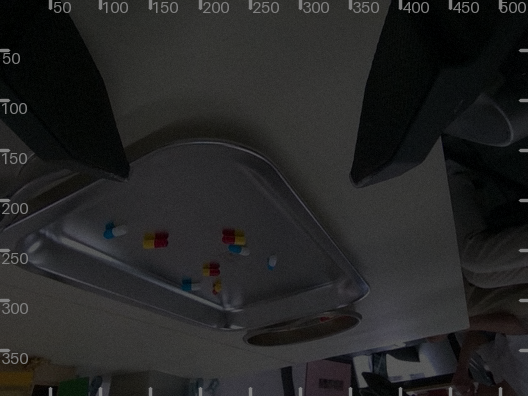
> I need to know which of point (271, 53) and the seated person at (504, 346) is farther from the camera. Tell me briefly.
It's the seated person at (504, 346).
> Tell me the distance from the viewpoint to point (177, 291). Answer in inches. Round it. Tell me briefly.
Close to 14 in.
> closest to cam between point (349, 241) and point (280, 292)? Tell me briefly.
It looks like point (349, 241) is nearer.
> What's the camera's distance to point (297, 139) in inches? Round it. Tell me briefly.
Depth: 7 in.
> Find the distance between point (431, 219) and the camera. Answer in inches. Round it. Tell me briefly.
It's 11 in away.
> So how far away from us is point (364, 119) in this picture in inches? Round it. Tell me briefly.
Close to 3 in.
